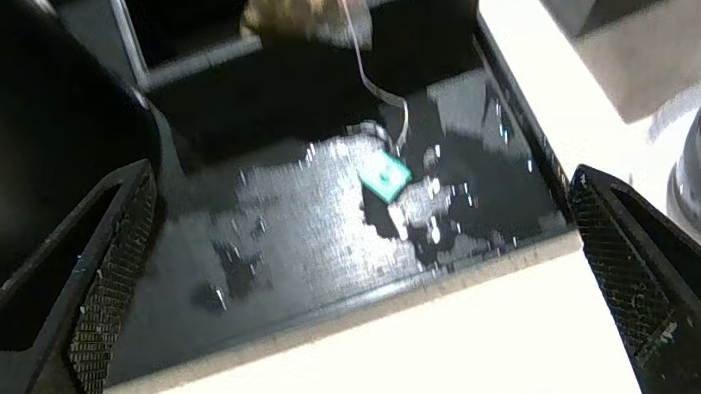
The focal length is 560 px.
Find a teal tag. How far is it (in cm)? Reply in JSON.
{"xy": [383, 172], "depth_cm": 27.8}
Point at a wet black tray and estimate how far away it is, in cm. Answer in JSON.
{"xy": [284, 250], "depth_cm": 27.6}
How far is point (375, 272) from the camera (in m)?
0.267
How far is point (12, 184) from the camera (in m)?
0.224
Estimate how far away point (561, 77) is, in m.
0.286
